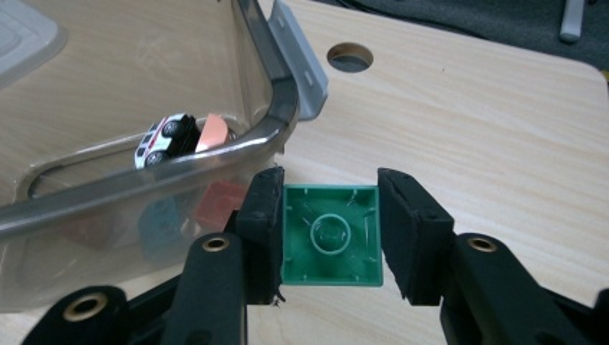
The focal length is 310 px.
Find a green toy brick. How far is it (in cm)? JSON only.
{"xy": [331, 237], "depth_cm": 9.8}
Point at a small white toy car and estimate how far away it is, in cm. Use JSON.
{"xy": [161, 141], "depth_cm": 22.1}
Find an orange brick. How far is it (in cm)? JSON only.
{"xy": [211, 132], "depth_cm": 23.7}
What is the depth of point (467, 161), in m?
0.26
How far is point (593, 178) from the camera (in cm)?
25.4
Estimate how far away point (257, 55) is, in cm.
14.7
